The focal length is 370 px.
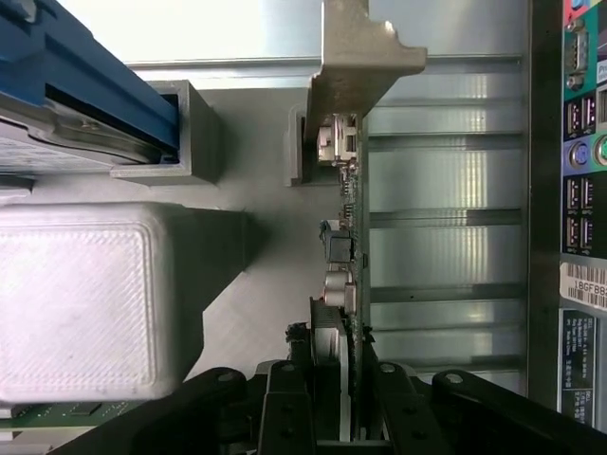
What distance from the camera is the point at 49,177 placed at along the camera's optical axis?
18.7cm

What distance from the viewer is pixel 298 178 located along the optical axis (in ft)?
0.50

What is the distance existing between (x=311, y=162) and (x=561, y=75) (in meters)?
0.13

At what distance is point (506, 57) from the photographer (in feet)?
0.62

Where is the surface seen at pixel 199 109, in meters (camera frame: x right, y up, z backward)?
(-0.044, 0.053, -0.160)

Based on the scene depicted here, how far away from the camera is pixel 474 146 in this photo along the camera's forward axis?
191 mm

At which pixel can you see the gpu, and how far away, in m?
(353,238), 0.120 m

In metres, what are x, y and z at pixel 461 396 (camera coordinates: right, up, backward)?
(0.040, -0.042, -0.093)

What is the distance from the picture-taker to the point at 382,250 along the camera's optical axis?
19.6 centimetres

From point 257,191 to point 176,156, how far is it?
0.05 meters

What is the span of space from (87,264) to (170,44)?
6.98 inches

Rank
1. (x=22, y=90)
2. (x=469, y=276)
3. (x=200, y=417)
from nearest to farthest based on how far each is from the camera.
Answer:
(x=22, y=90)
(x=200, y=417)
(x=469, y=276)

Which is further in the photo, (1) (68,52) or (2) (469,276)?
(2) (469,276)

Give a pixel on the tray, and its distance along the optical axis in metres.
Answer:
(266,171), 0.189 metres

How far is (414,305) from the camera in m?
0.20

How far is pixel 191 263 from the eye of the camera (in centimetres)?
6.1

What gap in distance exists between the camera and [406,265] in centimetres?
19.6

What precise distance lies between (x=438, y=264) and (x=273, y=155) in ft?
0.34

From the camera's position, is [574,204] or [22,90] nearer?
[22,90]
